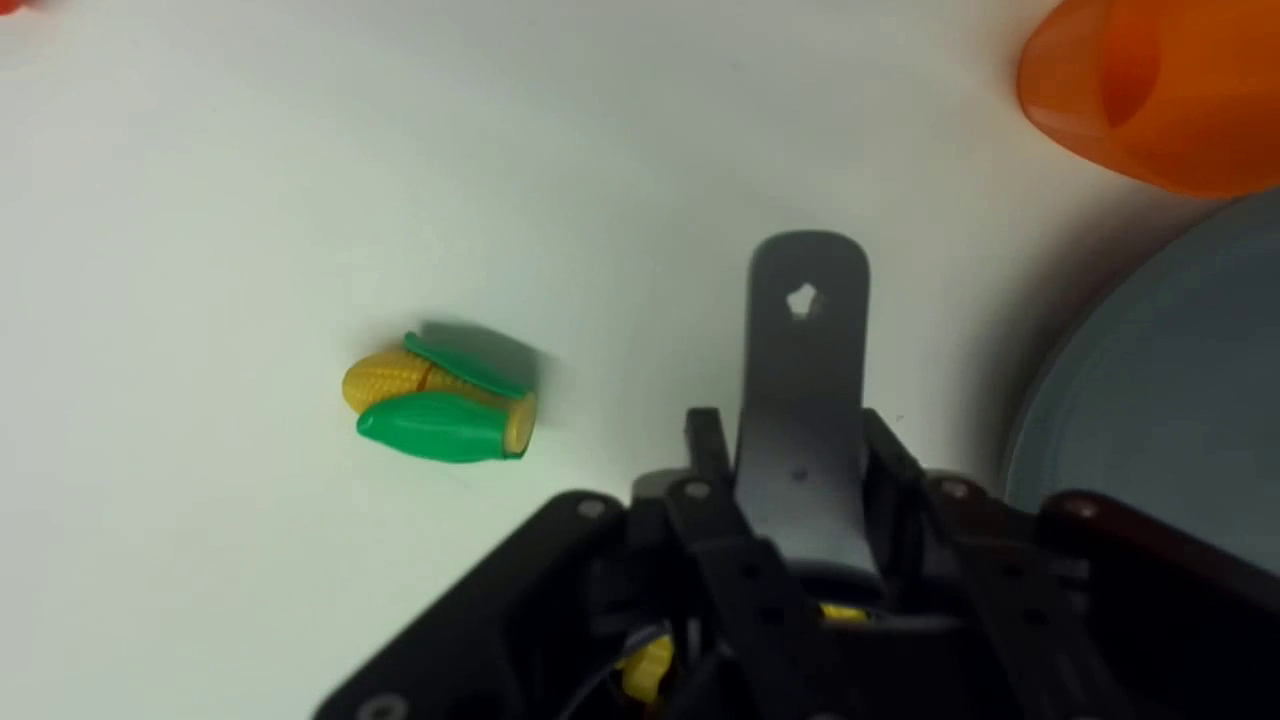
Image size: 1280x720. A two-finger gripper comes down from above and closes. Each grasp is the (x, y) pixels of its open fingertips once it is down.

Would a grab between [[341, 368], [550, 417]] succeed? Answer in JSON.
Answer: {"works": true}

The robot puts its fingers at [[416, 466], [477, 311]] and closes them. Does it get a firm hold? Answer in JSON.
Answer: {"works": true}

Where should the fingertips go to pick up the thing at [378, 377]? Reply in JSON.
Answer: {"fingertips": [[437, 465], [468, 313]]}

